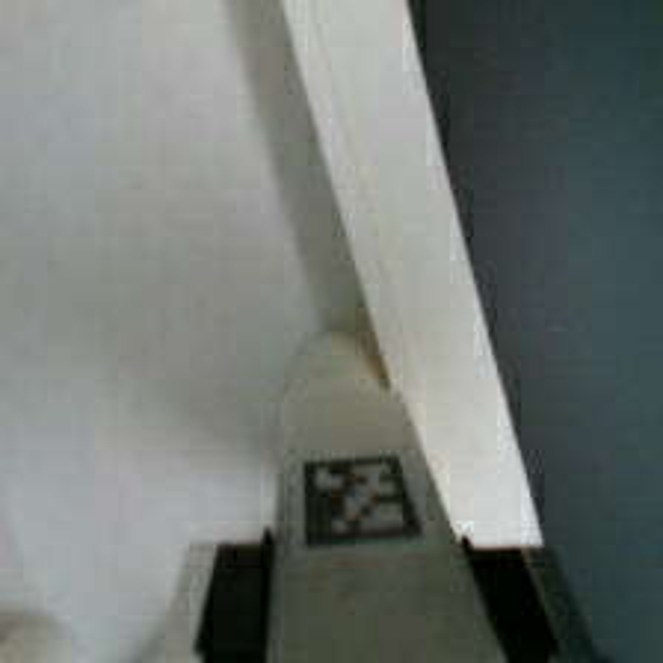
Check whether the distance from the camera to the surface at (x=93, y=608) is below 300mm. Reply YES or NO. YES.
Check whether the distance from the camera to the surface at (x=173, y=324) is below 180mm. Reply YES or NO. YES.
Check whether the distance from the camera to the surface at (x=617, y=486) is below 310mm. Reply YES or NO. YES.
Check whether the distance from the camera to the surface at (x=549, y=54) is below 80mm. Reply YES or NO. NO.
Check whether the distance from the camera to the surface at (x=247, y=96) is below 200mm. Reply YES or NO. YES.
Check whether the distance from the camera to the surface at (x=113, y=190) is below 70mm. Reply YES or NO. NO.
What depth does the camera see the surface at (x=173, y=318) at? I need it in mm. 146mm.
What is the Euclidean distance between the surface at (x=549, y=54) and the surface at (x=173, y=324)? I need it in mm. 125mm.
